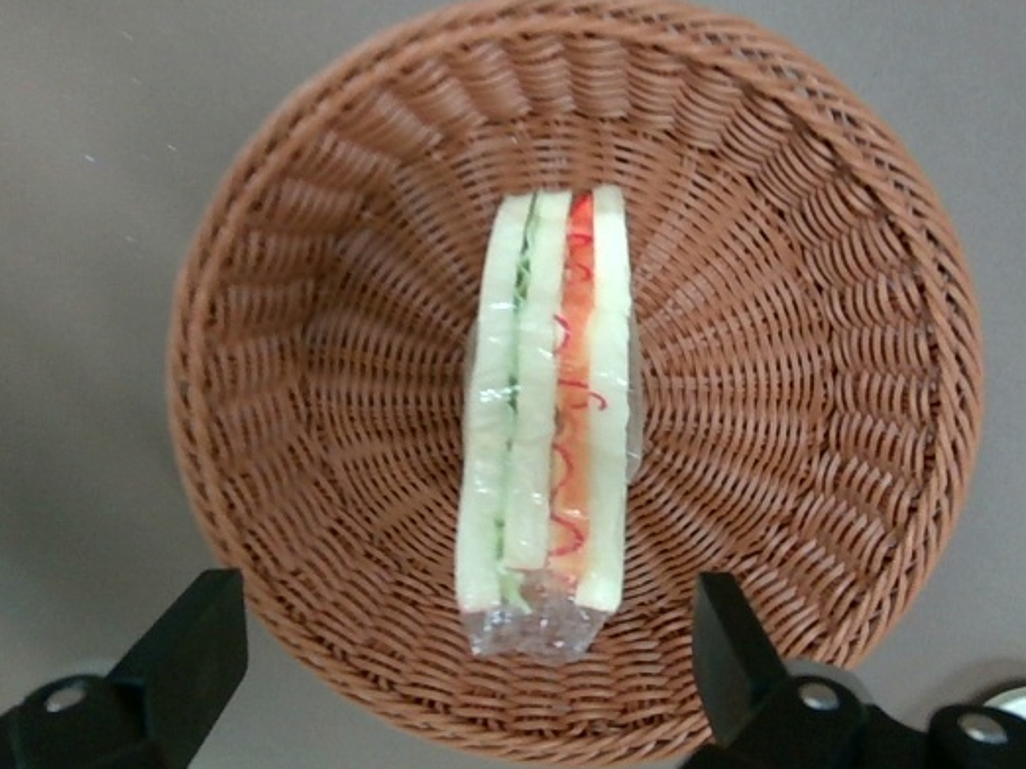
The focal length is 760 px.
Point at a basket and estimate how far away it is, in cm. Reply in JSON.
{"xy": [802, 270], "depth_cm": 30.2}
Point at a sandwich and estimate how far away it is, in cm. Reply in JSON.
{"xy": [547, 412], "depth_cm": 22.7}
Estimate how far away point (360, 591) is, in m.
0.327
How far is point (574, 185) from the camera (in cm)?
30.0
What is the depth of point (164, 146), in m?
0.319
